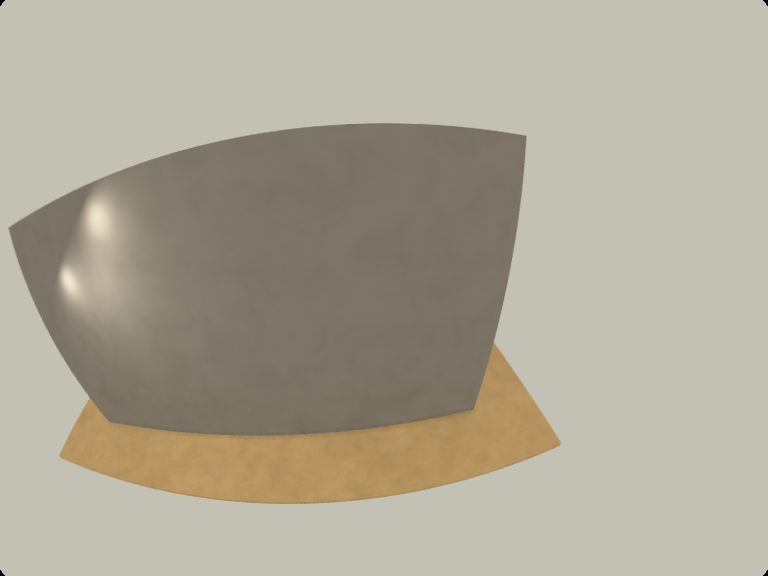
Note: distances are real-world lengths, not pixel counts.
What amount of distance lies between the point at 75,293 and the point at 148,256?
106.2 cm

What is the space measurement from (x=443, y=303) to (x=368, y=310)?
537 millimetres

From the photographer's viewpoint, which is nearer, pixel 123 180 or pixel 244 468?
pixel 123 180

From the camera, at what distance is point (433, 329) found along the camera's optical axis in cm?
211.9

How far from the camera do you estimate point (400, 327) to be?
2.06 m

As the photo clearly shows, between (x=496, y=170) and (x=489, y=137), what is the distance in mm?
216

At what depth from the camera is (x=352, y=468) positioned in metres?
2.22

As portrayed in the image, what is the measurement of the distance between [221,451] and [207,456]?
169 mm

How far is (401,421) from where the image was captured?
2.64 meters

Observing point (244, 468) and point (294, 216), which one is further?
point (244, 468)

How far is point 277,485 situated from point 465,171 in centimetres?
287.0

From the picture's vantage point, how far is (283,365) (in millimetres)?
2060

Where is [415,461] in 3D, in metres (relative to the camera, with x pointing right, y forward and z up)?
(0.287, 2.276, -1.579)

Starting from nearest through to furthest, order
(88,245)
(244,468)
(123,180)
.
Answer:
(123,180) → (88,245) → (244,468)

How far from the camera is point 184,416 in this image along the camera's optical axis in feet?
7.26

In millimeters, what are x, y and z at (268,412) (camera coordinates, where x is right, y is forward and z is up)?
(-1053, 2304, -1135)

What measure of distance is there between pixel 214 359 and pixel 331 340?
974 millimetres

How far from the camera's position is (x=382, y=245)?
173.4 cm

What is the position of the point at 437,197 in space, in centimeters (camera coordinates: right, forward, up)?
(32.0, 164.0, 54.1)

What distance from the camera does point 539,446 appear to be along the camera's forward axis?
2.25m

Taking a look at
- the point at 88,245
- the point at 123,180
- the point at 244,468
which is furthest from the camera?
the point at 244,468

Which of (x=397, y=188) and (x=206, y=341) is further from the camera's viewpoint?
(x=206, y=341)

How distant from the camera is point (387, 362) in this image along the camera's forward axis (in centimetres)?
220.5
